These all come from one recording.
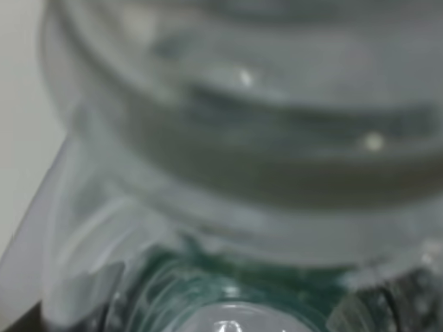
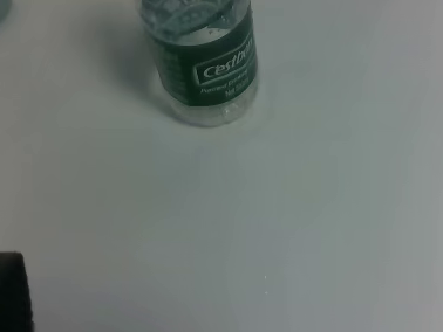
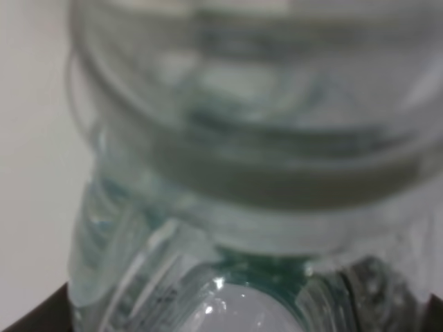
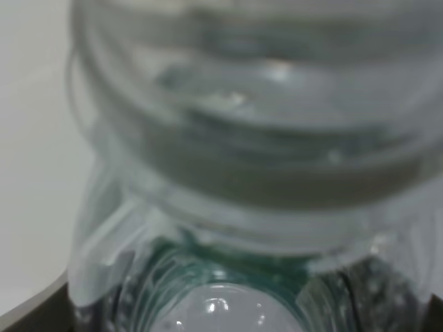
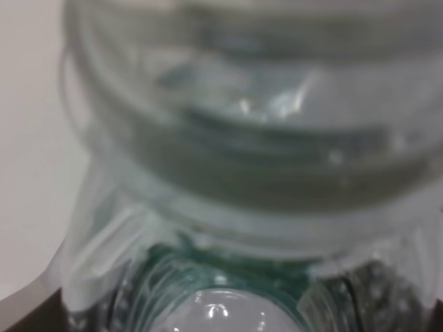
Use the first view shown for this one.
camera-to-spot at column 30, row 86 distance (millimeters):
270
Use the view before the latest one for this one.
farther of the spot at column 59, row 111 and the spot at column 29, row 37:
spot at column 59, row 111
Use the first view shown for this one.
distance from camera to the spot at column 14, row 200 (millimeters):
368
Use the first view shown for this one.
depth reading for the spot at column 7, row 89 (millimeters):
257
